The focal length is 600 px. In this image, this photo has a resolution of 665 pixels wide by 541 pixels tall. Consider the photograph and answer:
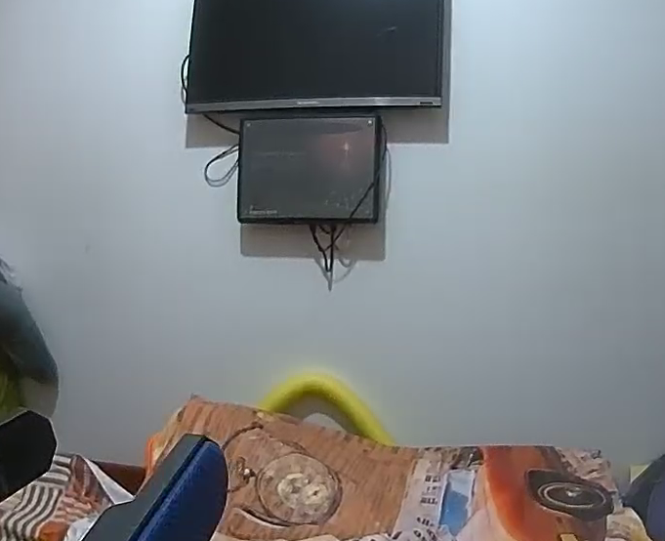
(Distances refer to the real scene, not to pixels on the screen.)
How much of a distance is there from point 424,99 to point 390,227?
360 mm

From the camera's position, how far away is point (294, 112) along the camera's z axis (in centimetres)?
161.2

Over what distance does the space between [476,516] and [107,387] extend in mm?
1375

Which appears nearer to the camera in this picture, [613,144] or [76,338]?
[613,144]

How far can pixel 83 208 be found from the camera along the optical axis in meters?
1.78

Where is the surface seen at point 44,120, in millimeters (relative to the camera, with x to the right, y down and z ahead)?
(-968, -481, 1788)

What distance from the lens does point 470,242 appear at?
63.63 inches

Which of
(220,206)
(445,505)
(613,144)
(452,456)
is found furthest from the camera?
(220,206)

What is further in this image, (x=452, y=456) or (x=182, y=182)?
(x=182, y=182)

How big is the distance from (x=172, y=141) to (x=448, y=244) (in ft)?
2.83

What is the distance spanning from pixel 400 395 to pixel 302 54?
990mm

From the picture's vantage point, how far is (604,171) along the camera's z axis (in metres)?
1.54

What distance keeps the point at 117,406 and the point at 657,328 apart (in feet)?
5.49

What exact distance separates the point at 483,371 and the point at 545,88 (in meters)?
0.82

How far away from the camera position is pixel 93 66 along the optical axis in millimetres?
1750

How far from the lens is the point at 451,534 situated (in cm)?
79.1

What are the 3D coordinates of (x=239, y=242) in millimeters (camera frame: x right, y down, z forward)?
(-267, -79, 1718)

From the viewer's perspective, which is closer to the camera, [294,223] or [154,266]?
[294,223]

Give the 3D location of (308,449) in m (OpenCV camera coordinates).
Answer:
(-0.047, 0.293, 0.967)

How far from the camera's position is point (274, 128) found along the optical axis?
63.02 inches

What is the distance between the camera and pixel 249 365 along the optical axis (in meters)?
1.74

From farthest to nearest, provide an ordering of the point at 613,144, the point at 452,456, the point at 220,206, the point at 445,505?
the point at 220,206 → the point at 613,144 → the point at 452,456 → the point at 445,505

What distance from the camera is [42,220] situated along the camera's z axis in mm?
1810
